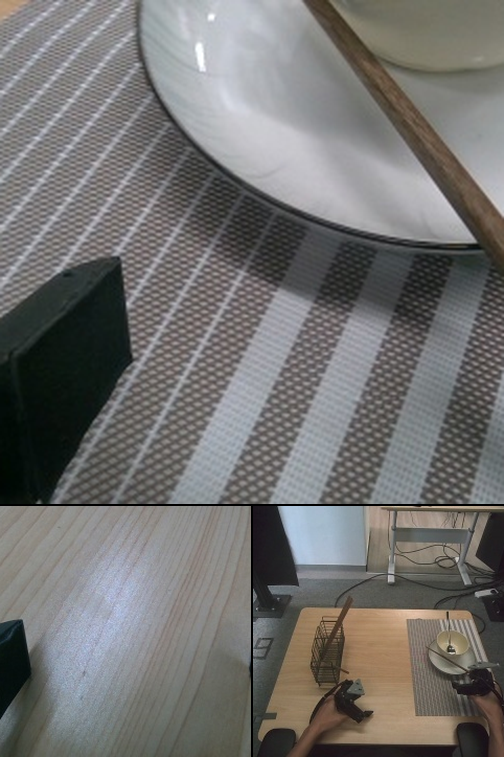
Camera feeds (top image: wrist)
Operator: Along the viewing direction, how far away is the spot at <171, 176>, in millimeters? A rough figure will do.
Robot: The spot at <171, 176> sits about 156mm away.
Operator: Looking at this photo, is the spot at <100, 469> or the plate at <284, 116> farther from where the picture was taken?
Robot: The plate at <284, 116>.
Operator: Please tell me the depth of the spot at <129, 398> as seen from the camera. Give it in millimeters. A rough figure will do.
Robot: Close to 126mm.
